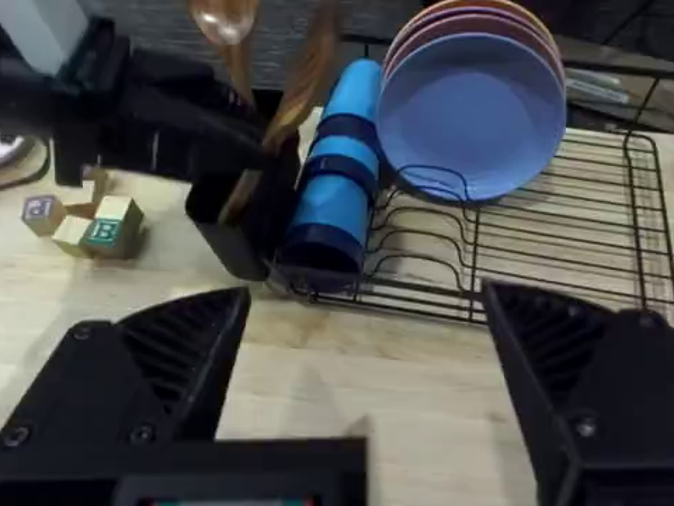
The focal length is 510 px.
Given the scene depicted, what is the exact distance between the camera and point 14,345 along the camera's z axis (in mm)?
499

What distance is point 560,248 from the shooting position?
0.52 meters

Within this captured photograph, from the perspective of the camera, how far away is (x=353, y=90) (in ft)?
1.75

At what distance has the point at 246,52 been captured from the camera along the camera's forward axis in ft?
1.51

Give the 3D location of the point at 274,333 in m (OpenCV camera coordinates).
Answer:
(-0.059, 0.077, 0.491)

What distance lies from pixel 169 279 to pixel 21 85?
0.888 feet

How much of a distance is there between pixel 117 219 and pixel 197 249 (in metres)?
0.08

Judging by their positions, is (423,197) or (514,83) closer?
(514,83)

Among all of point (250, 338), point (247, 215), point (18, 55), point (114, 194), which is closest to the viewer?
point (18, 55)

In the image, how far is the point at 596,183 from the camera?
0.56m

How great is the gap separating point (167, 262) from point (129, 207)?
0.230ft

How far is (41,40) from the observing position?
276 mm

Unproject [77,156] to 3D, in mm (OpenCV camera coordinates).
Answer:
(-148, -55, 299)

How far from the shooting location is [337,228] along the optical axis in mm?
439

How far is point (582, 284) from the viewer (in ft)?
1.64

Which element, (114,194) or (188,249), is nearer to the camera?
(188,249)

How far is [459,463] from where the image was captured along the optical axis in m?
0.42

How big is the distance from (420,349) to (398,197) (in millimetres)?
176

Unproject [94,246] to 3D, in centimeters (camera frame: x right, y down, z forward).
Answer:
(-24.2, -0.7, 52.4)

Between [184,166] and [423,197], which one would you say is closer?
[184,166]

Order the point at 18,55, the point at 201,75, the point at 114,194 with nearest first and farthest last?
the point at 18,55
the point at 201,75
the point at 114,194

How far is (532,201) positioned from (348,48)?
1.62m

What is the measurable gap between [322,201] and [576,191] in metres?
0.30
